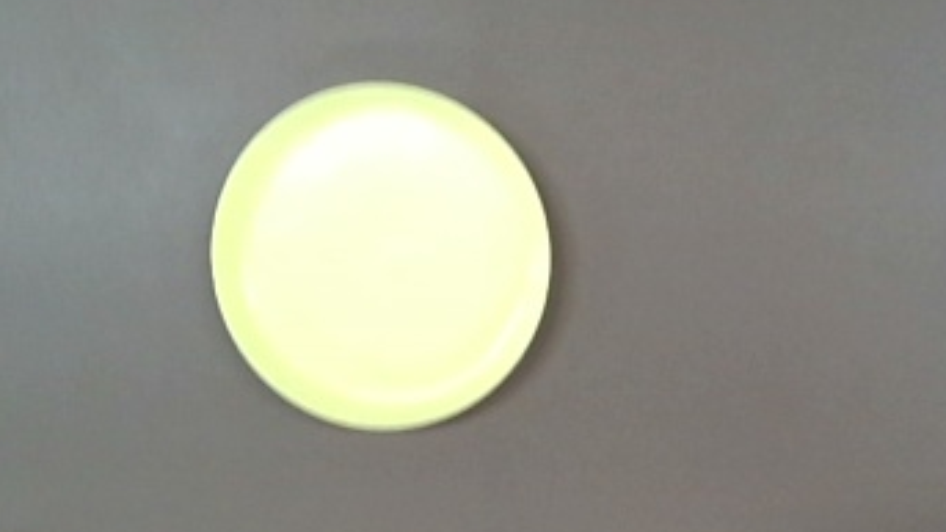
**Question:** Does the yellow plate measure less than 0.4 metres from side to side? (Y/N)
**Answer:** Y

